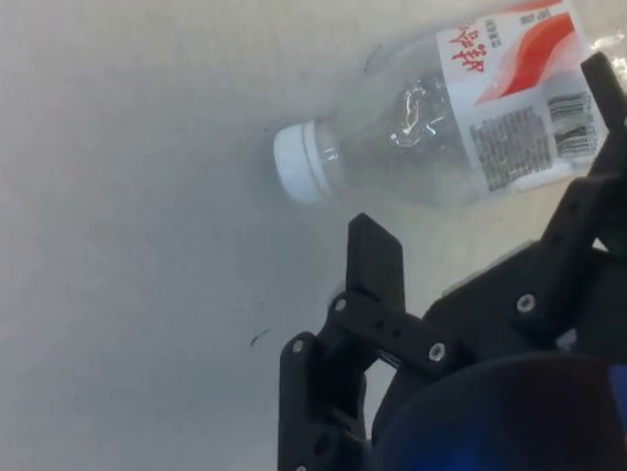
From this photo, how wide is the white cap?
=> ~0.7 inches
How far from the camera would you say the label at (x=526, y=110) is?
=> ~9.9 inches
Work out how far the white cap is from the camera's viewpoint.
=> ~11.2 inches
Let me know the length of the white cap.
=> ~1.2 inches
What's the range from the camera to the bottle?
=> ~10.0 inches
